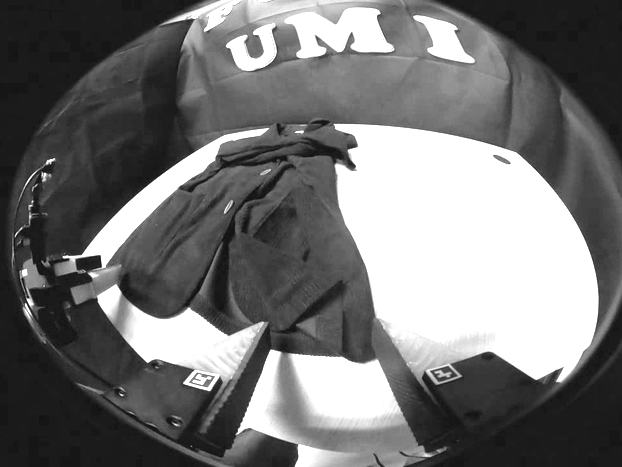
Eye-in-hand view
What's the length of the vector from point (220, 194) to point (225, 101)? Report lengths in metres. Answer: 0.893 metres.
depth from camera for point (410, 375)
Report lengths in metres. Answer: 0.070 metres.
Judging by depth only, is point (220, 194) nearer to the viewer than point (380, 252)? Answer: No.
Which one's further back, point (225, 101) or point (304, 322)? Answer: Point (225, 101).
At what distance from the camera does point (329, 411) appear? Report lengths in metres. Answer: 0.104 metres.
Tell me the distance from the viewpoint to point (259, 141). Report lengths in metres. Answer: 0.393 metres.
